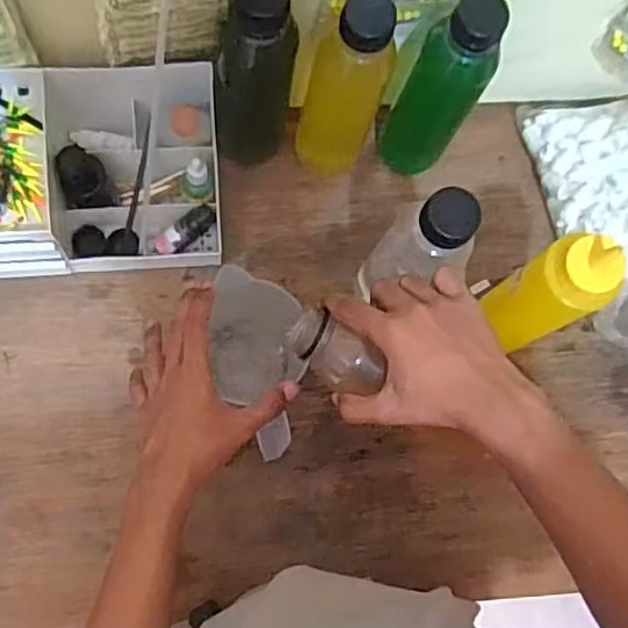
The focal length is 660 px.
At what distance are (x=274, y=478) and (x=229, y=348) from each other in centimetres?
13.0

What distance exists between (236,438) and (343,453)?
171 mm

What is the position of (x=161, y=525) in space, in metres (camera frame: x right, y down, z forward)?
(-0.105, 0.145, 0.428)

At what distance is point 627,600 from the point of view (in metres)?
0.38

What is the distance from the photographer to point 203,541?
22.13 inches

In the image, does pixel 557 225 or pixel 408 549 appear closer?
pixel 408 549

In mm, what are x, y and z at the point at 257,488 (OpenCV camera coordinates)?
(-54, 164, 597)

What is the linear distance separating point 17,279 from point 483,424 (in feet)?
1.44

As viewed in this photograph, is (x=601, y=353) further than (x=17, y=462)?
Yes

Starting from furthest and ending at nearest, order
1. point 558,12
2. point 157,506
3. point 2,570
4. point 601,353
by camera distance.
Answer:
point 558,12 → point 601,353 → point 2,570 → point 157,506

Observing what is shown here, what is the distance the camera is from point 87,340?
0.61 metres

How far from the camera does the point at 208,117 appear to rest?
0.59 m

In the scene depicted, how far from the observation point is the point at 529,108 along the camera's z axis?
70.8cm

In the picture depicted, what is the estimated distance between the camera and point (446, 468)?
0.62 meters

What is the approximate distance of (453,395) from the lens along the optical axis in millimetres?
434

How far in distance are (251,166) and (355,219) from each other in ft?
0.38

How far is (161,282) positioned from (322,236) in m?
0.16

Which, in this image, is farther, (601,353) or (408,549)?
(601,353)

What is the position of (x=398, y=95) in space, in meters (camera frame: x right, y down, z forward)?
(0.073, -0.190, 0.643)

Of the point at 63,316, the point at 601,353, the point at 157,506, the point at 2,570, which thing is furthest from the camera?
the point at 601,353

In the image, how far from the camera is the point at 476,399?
0.43 m

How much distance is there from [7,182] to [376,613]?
440 mm

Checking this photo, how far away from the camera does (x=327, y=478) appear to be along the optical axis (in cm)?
61.3
